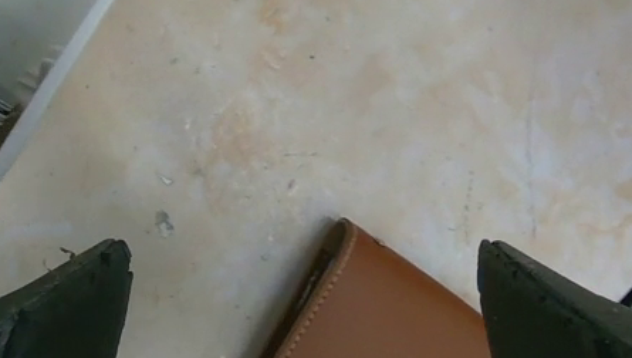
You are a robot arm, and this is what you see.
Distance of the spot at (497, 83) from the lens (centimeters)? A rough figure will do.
Maybe 27 cm.
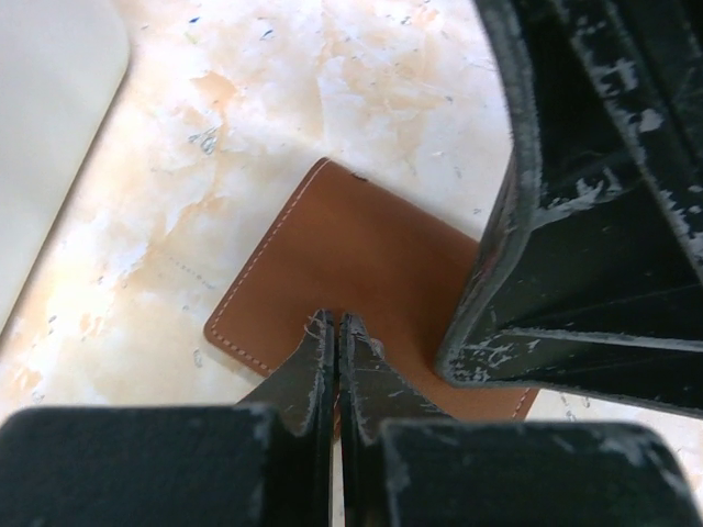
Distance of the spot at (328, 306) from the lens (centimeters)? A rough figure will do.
Maybe 16 cm.
